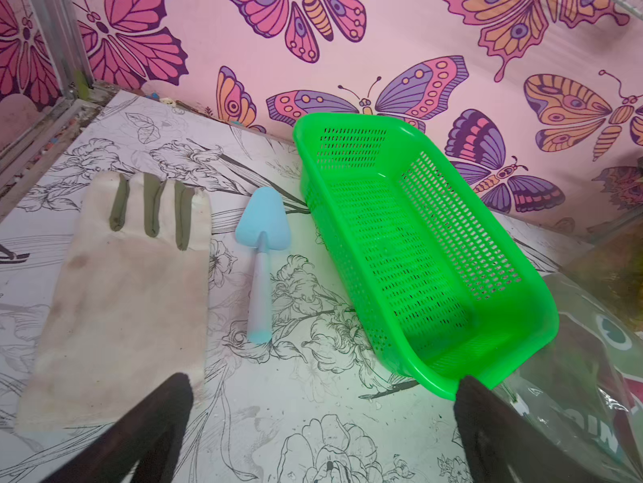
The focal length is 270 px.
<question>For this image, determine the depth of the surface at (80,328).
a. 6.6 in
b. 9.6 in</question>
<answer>b</answer>
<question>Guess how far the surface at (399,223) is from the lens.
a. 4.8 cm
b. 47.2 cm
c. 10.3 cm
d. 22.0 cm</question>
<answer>b</answer>
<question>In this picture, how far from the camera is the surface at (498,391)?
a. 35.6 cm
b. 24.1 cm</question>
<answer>a</answer>
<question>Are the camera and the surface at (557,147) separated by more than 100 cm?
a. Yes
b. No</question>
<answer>b</answer>
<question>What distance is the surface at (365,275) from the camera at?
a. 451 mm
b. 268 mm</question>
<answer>b</answer>
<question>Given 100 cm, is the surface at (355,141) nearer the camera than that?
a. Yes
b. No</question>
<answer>a</answer>
